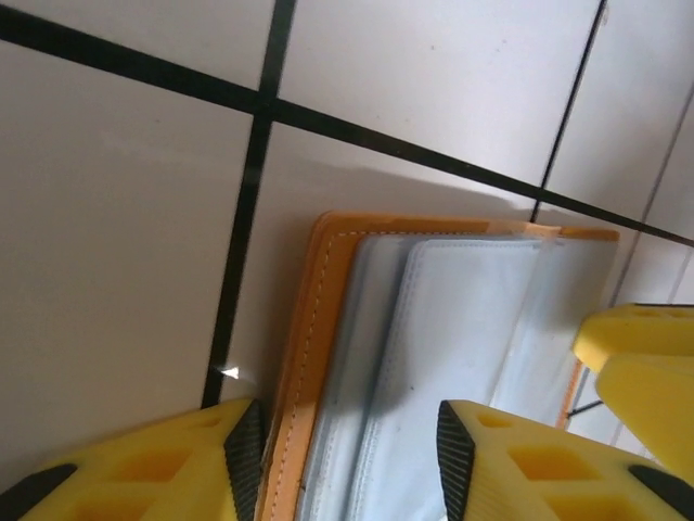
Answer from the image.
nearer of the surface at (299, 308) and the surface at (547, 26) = the surface at (299, 308)
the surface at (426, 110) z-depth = 97 millimeters
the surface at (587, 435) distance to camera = 251 millimeters
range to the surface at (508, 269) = 116 millimeters
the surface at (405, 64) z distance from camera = 89 millimeters
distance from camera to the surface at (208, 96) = 68 millimeters
